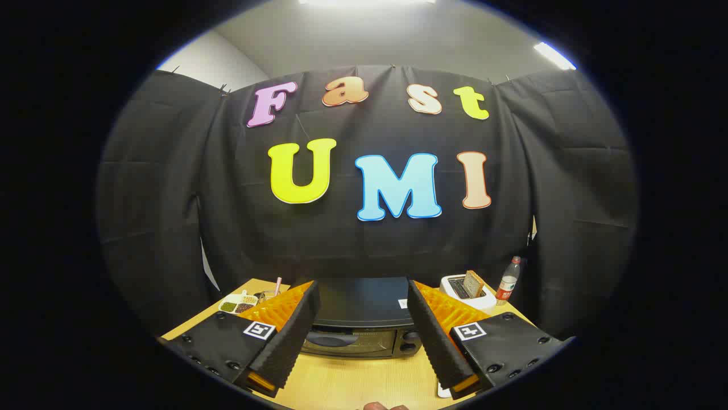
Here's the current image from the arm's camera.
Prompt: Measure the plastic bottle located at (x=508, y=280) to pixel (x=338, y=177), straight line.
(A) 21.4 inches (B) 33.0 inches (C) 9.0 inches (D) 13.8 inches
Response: B

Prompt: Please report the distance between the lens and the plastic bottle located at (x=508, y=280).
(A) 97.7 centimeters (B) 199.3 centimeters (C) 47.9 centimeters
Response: C

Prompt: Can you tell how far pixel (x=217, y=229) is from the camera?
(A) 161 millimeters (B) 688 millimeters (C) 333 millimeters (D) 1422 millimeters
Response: B

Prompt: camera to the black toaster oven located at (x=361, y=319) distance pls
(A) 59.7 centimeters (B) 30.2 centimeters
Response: B

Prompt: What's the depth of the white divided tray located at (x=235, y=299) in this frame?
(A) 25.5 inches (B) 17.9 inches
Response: B

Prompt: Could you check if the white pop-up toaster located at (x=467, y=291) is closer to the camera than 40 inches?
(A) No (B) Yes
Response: B

